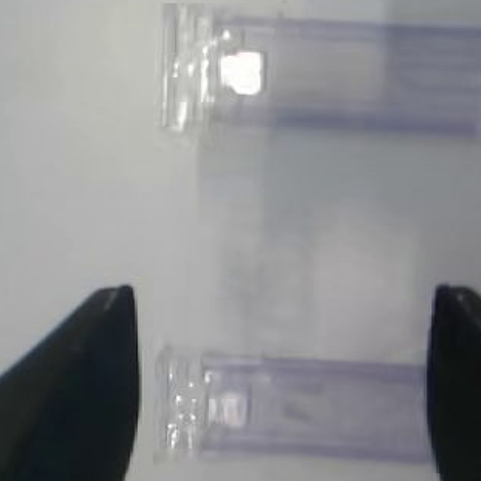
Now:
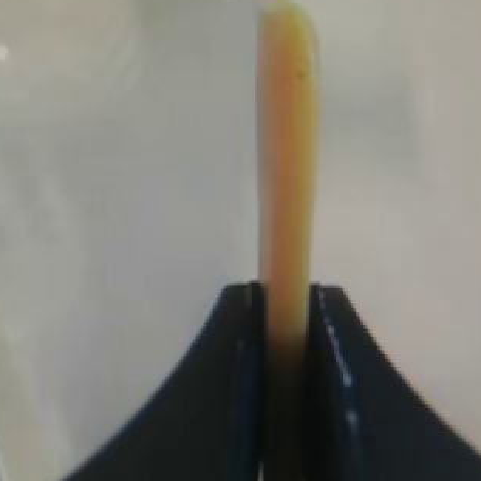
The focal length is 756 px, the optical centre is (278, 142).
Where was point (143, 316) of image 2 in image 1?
out of view
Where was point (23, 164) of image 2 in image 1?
out of view
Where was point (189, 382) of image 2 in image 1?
on the gripper
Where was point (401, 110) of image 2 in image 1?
out of view
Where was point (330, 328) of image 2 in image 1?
on the gripper
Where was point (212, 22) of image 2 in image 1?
out of view
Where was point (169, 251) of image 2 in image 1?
out of view
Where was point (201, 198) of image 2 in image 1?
out of view
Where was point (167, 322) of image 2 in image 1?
out of view
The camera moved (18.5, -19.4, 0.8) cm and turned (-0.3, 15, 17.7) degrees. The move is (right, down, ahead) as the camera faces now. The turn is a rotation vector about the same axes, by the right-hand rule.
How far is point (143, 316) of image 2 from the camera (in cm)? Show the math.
Match in image 1: out of view, so can't triangulate
Estimated depth ≈ 26.9 cm
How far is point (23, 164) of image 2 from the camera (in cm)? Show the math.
Match in image 1: out of view, so can't triangulate
Estimated depth ≈ 25.0 cm
